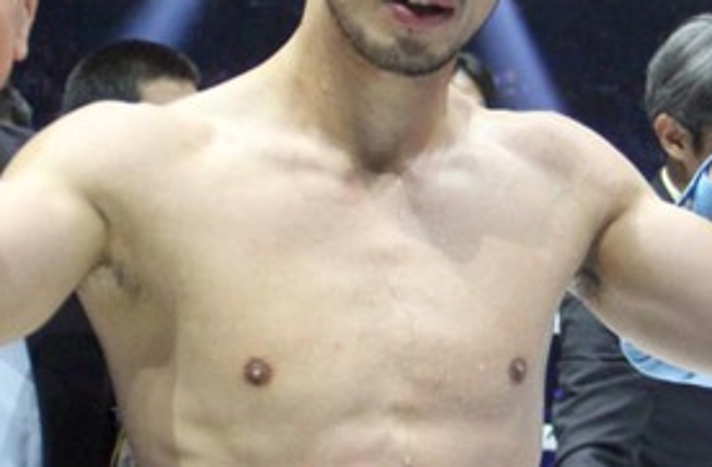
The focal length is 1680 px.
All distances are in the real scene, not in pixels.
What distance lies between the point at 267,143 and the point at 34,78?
315 inches

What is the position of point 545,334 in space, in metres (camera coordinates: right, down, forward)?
(0.17, 0.09, 1.52)

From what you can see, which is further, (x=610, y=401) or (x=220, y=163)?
(x=610, y=401)

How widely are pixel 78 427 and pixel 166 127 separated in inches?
13.0

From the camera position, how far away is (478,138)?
1.58 metres

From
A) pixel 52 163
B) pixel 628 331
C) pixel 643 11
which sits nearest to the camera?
pixel 52 163

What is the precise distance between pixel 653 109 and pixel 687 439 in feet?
1.87

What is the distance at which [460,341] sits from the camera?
144 centimetres

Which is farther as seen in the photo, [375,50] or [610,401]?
[610,401]

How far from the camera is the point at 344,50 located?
1483mm

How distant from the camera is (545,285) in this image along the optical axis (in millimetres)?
1511

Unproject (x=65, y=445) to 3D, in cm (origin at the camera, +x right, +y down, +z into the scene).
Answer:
(-27, 20, 159)

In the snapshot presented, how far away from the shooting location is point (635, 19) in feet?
35.0

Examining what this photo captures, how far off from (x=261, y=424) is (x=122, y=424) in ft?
0.53

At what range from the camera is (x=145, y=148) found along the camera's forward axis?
140 centimetres

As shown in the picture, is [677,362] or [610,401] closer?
[677,362]

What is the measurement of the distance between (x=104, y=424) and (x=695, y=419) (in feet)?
4.06

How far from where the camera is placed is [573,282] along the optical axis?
1.63 meters

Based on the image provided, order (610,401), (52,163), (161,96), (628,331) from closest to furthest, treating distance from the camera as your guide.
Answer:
(52,163) → (628,331) → (610,401) → (161,96)

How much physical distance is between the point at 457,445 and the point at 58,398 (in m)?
0.41

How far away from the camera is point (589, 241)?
1568 mm

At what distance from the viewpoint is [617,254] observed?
1.58m

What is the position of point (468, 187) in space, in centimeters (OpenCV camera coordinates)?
(10, -4, 152)
